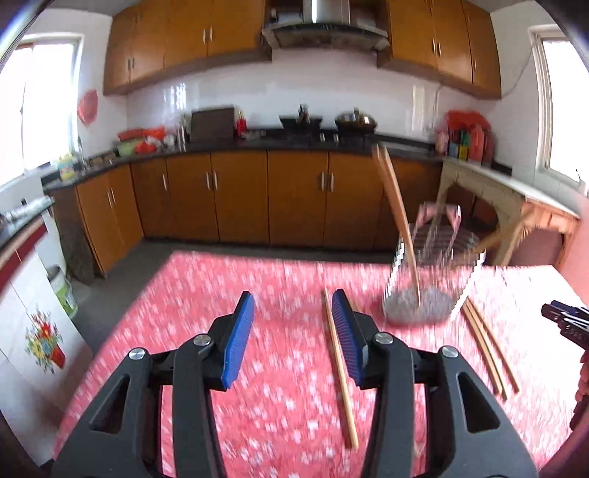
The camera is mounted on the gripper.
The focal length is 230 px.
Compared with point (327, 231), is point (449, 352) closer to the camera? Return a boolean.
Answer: True
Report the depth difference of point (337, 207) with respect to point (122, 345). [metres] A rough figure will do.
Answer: I'd say 1.2 meters.
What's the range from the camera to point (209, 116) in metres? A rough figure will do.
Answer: Somewhere near 1.7 meters.
